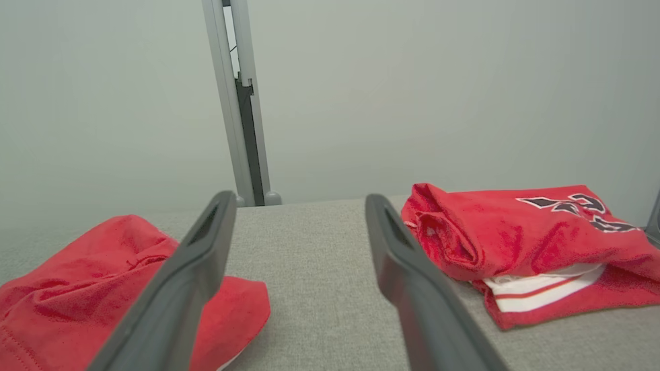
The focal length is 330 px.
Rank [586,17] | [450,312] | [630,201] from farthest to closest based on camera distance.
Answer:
1. [630,201]
2. [586,17]
3. [450,312]

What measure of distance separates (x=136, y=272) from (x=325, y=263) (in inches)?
6.65

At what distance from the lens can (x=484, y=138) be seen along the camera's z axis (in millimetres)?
740

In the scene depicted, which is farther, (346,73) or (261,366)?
(346,73)

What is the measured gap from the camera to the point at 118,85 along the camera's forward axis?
62.9cm

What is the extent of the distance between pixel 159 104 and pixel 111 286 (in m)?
0.565

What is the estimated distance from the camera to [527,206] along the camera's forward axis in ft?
1.143

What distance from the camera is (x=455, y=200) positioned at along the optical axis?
1.201ft

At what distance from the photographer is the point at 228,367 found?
21.6 cm

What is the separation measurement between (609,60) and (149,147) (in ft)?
3.192

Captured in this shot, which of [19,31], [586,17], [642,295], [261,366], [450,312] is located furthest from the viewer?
[586,17]

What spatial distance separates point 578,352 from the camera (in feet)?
0.748

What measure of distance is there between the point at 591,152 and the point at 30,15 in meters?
1.198

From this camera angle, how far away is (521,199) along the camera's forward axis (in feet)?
1.243

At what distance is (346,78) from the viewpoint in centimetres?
67.4

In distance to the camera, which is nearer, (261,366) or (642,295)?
(261,366)

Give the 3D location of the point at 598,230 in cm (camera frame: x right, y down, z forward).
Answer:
(23.0, 3.9, 29.3)

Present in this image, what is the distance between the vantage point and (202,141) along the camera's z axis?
69.2 centimetres

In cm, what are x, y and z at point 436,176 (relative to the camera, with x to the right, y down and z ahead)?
(24.3, -2.2, 77.3)

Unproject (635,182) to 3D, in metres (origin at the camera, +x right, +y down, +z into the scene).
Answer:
(0.720, -0.007, 0.804)

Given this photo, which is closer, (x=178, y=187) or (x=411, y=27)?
(x=411, y=27)

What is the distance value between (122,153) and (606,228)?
0.807 meters

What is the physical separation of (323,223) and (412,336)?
31.9 centimetres
